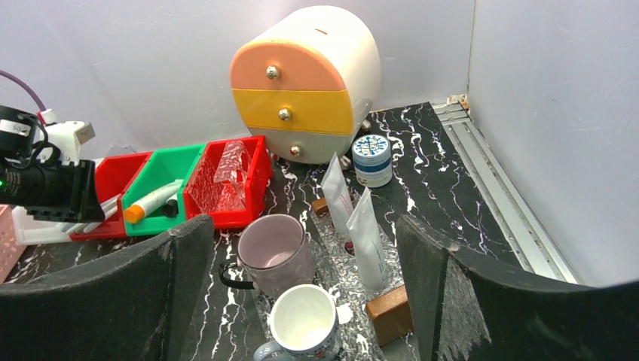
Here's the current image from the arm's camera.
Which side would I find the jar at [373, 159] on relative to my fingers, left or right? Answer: Right, no doubt.
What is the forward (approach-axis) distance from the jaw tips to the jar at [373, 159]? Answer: The jar at [373, 159] is 286 millimeters ahead.
